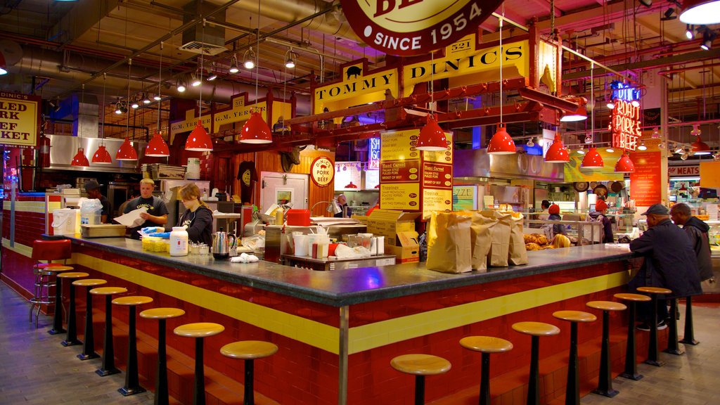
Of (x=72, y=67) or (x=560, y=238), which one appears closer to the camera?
(x=560, y=238)

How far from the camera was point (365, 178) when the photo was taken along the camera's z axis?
1577cm

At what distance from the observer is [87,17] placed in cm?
888

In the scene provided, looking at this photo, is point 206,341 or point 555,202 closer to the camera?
point 206,341

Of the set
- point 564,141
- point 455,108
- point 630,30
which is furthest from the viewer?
point 564,141

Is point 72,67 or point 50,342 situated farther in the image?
point 72,67

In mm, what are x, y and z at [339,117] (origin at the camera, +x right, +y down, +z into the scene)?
(-284, -1209, 7070)

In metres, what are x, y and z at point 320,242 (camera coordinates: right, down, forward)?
(-0.35, 0.37, 4.54)

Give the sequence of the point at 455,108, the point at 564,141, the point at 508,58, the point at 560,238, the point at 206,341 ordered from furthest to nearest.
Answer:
the point at 564,141, the point at 455,108, the point at 560,238, the point at 508,58, the point at 206,341

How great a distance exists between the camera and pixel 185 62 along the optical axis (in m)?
11.1

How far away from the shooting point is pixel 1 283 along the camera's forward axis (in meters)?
9.85

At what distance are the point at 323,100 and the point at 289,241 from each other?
339cm

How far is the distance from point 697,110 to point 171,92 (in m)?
16.3

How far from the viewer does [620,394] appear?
457cm

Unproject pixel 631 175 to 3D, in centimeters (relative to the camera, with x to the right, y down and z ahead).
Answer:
(686, -68, 1260)

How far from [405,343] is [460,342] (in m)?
0.41

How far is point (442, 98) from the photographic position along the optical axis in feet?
19.0

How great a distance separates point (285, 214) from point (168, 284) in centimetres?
136

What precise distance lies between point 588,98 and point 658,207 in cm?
888

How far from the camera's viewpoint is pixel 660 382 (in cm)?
491

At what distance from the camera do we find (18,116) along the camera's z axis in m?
9.58

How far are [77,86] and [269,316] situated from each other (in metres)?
10.4

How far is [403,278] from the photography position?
3.50m
